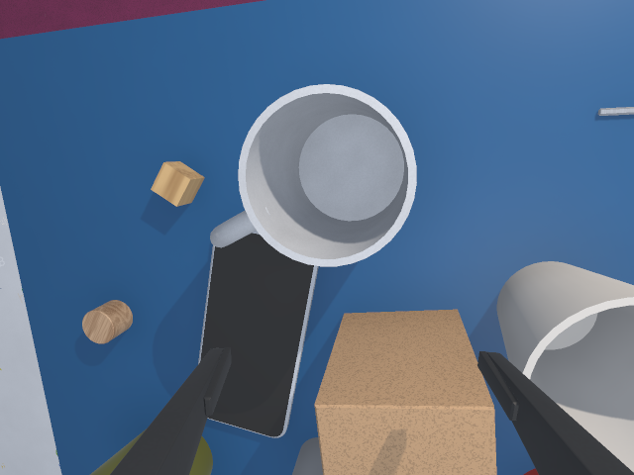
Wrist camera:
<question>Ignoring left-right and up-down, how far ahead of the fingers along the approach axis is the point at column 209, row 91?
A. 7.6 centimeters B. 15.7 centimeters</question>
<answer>B</answer>
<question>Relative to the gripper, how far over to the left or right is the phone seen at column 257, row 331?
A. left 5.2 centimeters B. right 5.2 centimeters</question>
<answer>A</answer>
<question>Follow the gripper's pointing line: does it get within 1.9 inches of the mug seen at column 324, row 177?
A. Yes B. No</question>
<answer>A</answer>
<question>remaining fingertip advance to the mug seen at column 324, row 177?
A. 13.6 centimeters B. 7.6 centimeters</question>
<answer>A</answer>
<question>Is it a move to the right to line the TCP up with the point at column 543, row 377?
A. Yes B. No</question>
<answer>A</answer>
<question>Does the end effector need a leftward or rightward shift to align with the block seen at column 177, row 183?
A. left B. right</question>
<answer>A</answer>
